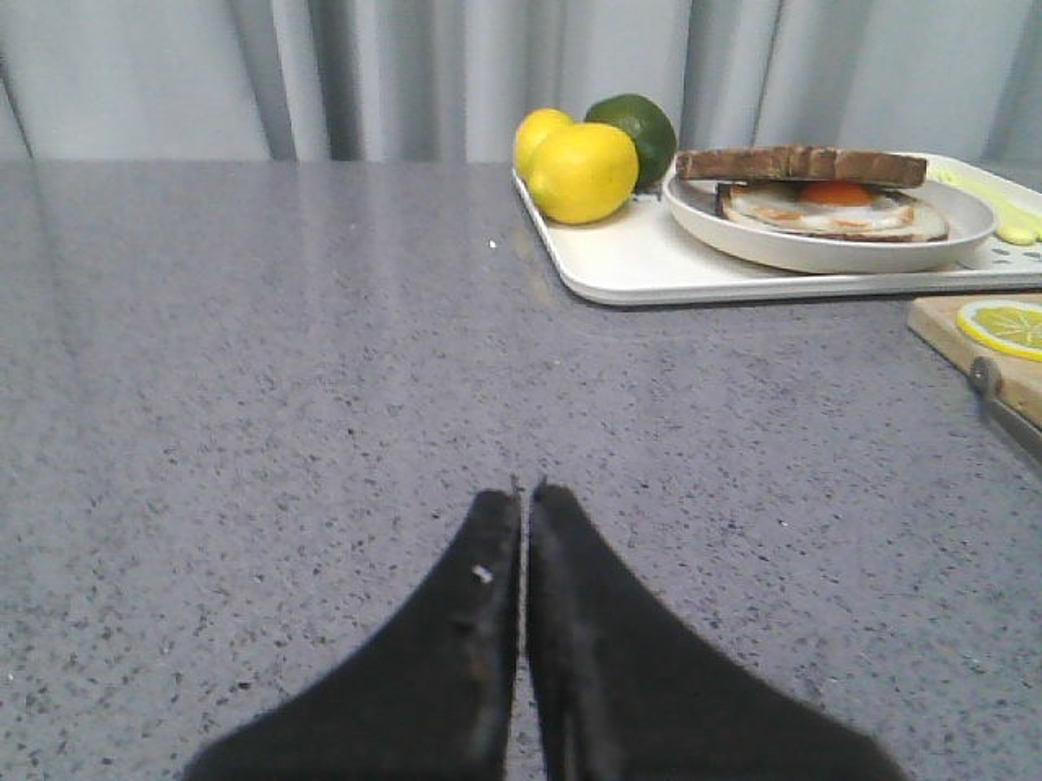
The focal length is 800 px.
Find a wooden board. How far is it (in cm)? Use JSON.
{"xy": [932, 316], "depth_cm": 39.3}
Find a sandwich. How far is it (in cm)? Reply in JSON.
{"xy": [798, 191], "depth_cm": 50.5}
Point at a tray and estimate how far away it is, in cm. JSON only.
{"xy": [635, 259], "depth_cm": 48.8}
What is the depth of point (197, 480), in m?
0.287
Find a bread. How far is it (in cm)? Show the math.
Position in the image: (746, 163)
Edges: (676, 158), (925, 170)
Apparent size = sqrt((925 - 676)^2 + (170 - 158)^2) = 249 px
True size ≈ 15.3 cm
Depth = focal length * true size / apparent size = 800 * 15.3 / 249 = 49.2 cm
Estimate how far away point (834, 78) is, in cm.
73.4
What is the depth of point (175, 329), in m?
0.395
